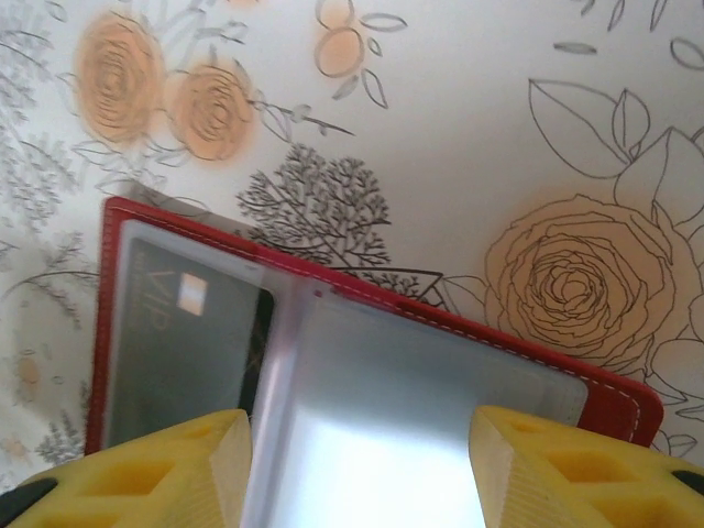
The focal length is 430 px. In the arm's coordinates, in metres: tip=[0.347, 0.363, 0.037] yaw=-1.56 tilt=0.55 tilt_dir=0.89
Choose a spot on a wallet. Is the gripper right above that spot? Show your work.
Wallet: pixel (360, 382)
Going straight down, the gripper lands at: (387, 398)
Error right in the image ~ -0.007 m
Error up in the image ~ 0.003 m
Image right, in the arm's axes = (cos(yaw), sin(yaw)) = (cos(-1.56), sin(-1.56)) = (0.011, -1.000)
Image up, in the arm's axes = (-sin(yaw), cos(yaw)) = (1.000, 0.011)
Move = error right * image right + error up * image up = -0.007 * (0.011, -1.000) + 0.003 * (1.000, 0.011) = (0.003, 0.007) m
Target = tip + move = (0.347, 0.363) + (0.003, 0.007) = (0.350, 0.370) m
Length of the move = sqrt(0.003**2 + 0.007**2) = 0.008 m
Lined up (within 0.02 m)? 0.008 < 0.02, so yes
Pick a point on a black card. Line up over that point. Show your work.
Black card: pixel (194, 321)
Going straight down, the gripper lands at: (387, 398)
Error right in the image ~ -0.059 m
Error up in the image ~ 0.016 m
Image right, in the arm's axes = (cos(yaw), sin(yaw)) = (cos(-1.56), sin(-1.56)) = (0.011, -1.000)
Image up, in the arm's axes = (-sin(yaw), cos(yaw)) = (1.000, 0.011)
Move = error right * image right + error up * image up = -0.059 * (0.011, -1.000) + 0.016 * (1.000, 0.011) = (0.015, 0.059) m
Target = tip + move = (0.347, 0.363) + (0.015, 0.059) = (0.362, 0.422) m
Length of the move = sqrt(0.015**2 + 0.059**2) = 0.061 m
Lined up already (within 0.02 m)? 0.061 >= 0.02, so no
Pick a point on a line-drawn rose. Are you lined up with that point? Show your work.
Line-drawn rose: pixel (592, 281)
Going straight down, the gripper lands at: (387, 398)
Error right in the image ~ 0.044 m
Error up in the image ~ 0.031 m
Image right, in the arm's axes = (cos(yaw), sin(yaw)) = (cos(-1.56), sin(-1.56)) = (0.011, -1.000)
Image up, in the arm's axes = (-sin(yaw), cos(yaw)) = (1.000, 0.011)
Move = error right * image right + error up * image up = 0.044 * (0.011, -1.000) + 0.031 * (1.000, 0.011) = (0.031, -0.044) m
Target = tip + move = (0.347, 0.363) + (0.031, -0.044) = (0.378, 0.319) m
Length of the move = sqrt(0.031**2 + (-0.044)**2) = 0.054 m
Lined up (within 0.02 m)? 0.054 >= 0.02, so no
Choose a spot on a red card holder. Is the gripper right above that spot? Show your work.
Red card holder: pixel (622, 409)
Going straight down, the gripper lands at: (387, 398)
Error right in the image ~ 0.051 m
Error up in the image ~ 0.004 m
Image right, in the arm's axes = (cos(yaw), sin(yaw)) = (cos(-1.56), sin(-1.56)) = (0.011, -1.000)
Image up, in the arm's axes = (-sin(yaw), cos(yaw)) = (1.000, 0.011)
Move = error right * image right + error up * image up = 0.051 * (0.011, -1.000) + 0.004 * (1.000, 0.011) = (0.005, -0.051) m
Target = tip + move = (0.347, 0.363) + (0.005, -0.051) = (0.352, 0.312) m
Length of the move = sqrt(0.005**2 + (-0.051)**2) = 0.051 m
Lined up (within 0.02 m)? 0.051 >= 0.02, so no
